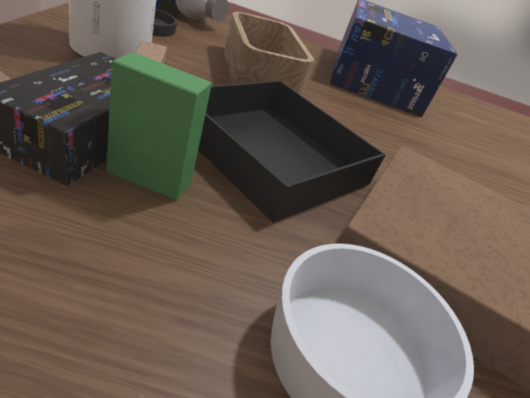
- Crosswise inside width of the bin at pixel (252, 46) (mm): 64
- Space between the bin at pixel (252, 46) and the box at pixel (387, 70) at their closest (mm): 59
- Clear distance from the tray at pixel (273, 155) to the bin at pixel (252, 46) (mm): 21
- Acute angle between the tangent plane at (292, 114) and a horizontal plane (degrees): 90
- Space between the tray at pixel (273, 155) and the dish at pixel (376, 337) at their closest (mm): 51
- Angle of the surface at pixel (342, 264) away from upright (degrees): 7
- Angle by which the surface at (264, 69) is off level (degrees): 90
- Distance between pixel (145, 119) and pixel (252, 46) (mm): 199
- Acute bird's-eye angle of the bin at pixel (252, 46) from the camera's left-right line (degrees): 80
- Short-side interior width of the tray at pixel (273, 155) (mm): 113
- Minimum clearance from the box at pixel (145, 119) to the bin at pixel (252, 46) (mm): 172
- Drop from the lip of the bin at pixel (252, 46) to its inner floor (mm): 41
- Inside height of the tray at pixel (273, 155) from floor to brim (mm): 29
